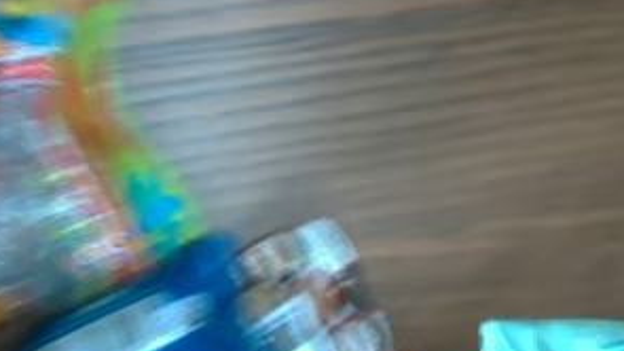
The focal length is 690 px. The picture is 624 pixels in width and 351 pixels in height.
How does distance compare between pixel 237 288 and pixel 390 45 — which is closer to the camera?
pixel 237 288

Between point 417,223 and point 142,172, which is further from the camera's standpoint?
point 417,223

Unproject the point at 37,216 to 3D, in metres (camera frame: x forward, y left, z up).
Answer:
(0.234, 0.085, -0.014)

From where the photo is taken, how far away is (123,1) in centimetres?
27.9

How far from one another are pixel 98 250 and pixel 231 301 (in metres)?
0.047

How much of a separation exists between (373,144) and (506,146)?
0.070m

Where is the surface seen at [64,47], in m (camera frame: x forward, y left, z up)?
(0.234, 0.076, 0.039)

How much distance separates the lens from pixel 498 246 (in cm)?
32.3

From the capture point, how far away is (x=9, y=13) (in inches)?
8.96

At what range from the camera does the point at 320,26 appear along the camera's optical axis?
0.302 m

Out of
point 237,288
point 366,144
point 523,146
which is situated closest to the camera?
point 237,288

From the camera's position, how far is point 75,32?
0.787 feet

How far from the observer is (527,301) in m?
0.327

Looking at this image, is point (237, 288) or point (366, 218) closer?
point (237, 288)

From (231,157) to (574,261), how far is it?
18.0 cm

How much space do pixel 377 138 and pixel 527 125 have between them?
0.269 ft

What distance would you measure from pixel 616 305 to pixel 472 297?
9.1cm

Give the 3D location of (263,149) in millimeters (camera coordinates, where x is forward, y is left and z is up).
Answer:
(292, 19, 10)

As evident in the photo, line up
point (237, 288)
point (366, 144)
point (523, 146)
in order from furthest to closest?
point (523, 146) → point (366, 144) → point (237, 288)

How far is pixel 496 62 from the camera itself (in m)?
0.328

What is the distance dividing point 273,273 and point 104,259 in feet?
0.204

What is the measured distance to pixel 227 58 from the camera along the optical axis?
289 millimetres

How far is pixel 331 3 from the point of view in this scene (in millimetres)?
304
